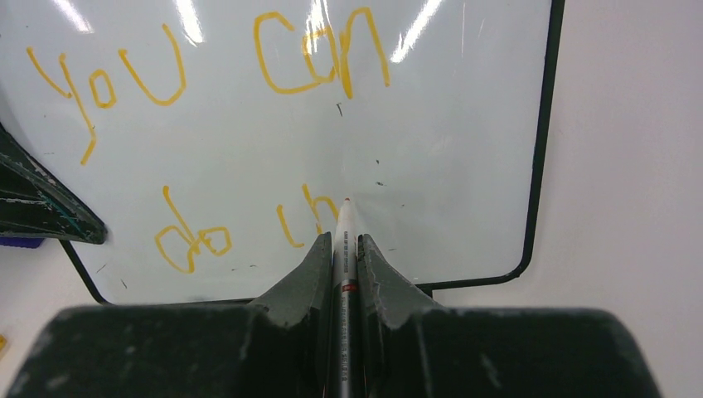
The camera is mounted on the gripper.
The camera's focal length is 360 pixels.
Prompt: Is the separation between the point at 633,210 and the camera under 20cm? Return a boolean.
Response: false

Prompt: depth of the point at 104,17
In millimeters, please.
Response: About 181mm.

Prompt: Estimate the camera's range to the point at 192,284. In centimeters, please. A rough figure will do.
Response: Roughly 26cm from the viewpoint.

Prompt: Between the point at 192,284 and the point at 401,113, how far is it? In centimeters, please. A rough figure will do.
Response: Looks like 19cm.

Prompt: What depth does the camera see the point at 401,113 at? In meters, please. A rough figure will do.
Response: I'd estimate 0.20m.

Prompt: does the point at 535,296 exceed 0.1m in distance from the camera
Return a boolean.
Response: true

